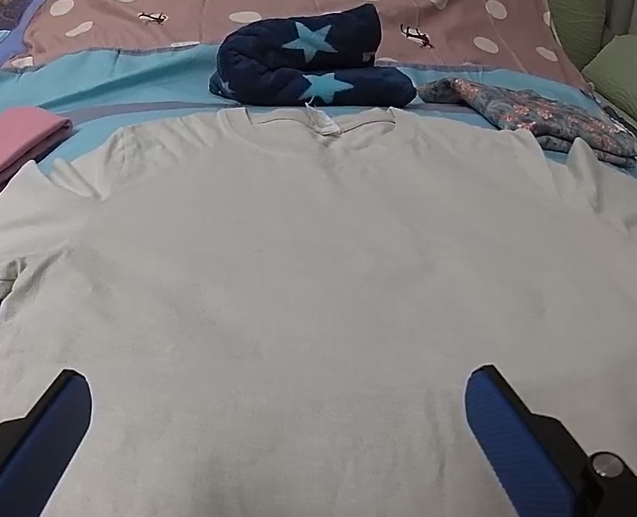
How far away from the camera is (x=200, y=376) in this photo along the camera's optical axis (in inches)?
7.72

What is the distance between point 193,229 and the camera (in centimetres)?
28.0

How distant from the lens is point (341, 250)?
27.7 centimetres

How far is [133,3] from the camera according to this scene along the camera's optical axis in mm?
886

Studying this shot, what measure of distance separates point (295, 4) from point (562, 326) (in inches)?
37.73

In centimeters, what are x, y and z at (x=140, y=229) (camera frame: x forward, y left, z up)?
(27.4, 11.5, 1.8)

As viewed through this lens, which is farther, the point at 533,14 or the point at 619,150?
the point at 533,14

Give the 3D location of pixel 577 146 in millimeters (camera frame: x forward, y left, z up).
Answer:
(396, -267, 111)

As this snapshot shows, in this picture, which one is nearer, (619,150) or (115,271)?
(115,271)

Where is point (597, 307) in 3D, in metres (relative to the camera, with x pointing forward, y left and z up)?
(0.255, -0.184, -0.033)

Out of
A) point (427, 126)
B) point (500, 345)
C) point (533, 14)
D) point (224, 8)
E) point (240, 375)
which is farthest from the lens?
point (533, 14)

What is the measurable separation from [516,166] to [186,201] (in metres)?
0.295

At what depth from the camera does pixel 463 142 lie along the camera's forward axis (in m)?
0.412

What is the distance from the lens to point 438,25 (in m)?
0.996

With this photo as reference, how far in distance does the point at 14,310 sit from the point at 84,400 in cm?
15.8

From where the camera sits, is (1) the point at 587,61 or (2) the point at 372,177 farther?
(1) the point at 587,61

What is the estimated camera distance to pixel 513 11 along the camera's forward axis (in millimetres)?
1076

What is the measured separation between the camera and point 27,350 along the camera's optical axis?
192 millimetres

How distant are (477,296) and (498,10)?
1.166 metres

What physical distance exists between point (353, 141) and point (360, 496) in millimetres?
305

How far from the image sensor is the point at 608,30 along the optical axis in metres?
1.275

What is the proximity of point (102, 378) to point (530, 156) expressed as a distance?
15.93 inches

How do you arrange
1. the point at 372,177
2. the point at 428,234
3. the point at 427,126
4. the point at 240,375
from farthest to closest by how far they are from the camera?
the point at 427,126
the point at 372,177
the point at 428,234
the point at 240,375
